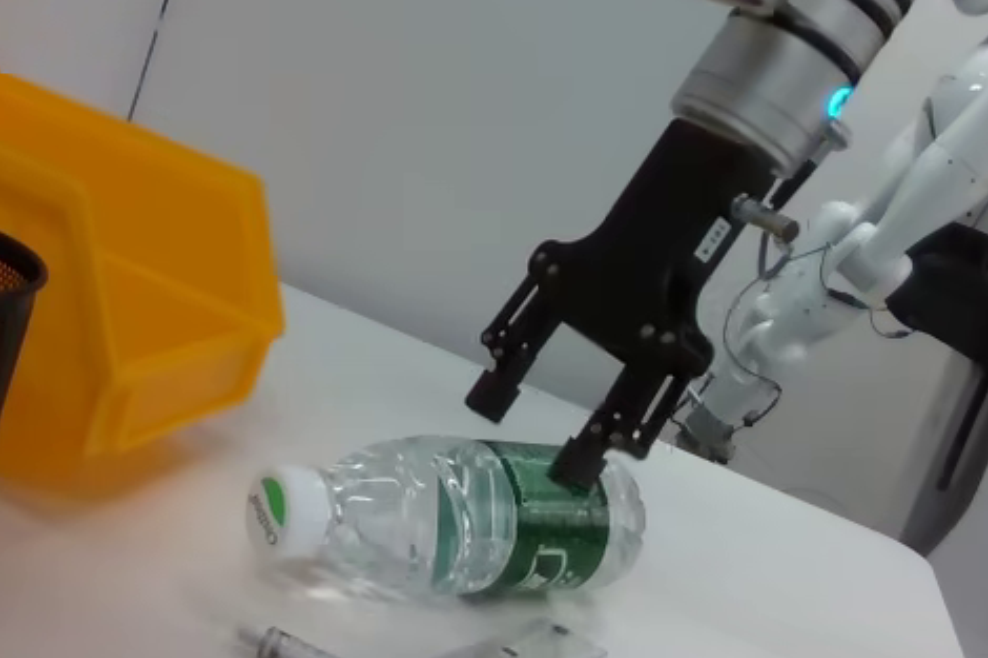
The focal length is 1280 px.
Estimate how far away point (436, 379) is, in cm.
78.8
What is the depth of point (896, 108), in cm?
229.3
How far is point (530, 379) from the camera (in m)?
0.891
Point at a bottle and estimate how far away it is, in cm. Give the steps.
Position in the image: (419, 516)
Opposite edges: (445, 438), (445, 593)
Size in the image = 593 - 438 = 155 px
Physical size ~ 5.8 cm
Distance from the camera = focal length * physical size / size in the image = 1280 * 5.8 / 155 = 47.9 cm
